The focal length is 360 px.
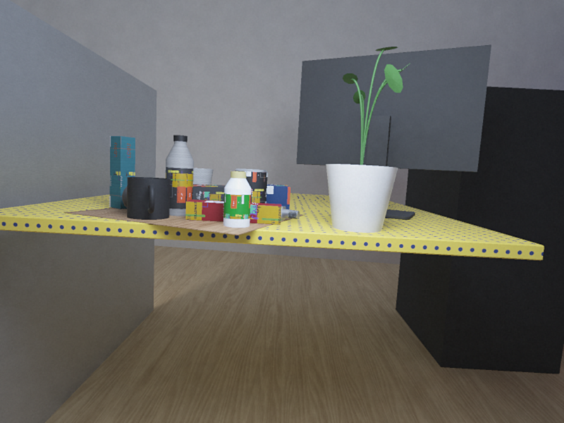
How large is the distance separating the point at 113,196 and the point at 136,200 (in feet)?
0.647

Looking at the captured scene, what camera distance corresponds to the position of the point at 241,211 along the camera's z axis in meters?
0.680

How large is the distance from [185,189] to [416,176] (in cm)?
147.5

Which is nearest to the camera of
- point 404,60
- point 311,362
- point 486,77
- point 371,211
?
point 371,211

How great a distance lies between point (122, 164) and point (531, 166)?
1.479m

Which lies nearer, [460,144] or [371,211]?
[371,211]

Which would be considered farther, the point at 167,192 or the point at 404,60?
the point at 404,60

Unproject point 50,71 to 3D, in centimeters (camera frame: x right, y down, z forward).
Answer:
(-65.4, -39.5, 102.4)

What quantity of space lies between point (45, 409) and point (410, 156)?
4.285 ft

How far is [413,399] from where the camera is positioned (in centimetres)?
129.8

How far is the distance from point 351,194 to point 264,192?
204 millimetres

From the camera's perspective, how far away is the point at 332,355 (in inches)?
62.17

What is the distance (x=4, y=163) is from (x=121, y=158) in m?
0.300

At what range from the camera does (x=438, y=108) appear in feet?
3.197

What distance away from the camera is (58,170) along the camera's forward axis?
108.6 cm

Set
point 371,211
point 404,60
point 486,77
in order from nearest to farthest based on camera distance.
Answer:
point 371,211
point 486,77
point 404,60

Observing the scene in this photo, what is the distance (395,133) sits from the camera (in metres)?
1.027

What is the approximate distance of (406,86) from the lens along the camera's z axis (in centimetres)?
100.5

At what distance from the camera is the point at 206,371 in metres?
1.407

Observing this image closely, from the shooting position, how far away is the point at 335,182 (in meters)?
0.717

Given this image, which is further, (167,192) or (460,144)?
(460,144)

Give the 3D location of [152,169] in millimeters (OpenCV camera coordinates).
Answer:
(-657, -213, 1841)

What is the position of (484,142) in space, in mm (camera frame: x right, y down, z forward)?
(795, -272, 1422)
